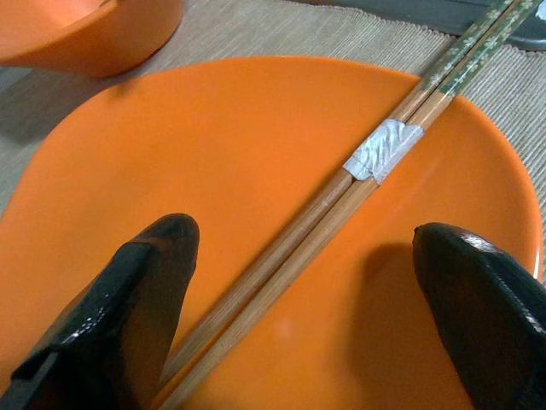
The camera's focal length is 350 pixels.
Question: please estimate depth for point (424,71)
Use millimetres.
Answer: Looks like 149 mm.

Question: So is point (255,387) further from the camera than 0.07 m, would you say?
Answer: Yes

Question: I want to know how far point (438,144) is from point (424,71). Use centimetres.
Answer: The distance is about 5.1 cm.

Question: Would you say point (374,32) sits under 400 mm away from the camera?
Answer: Yes

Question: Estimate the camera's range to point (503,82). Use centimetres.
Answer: About 13.3 cm.

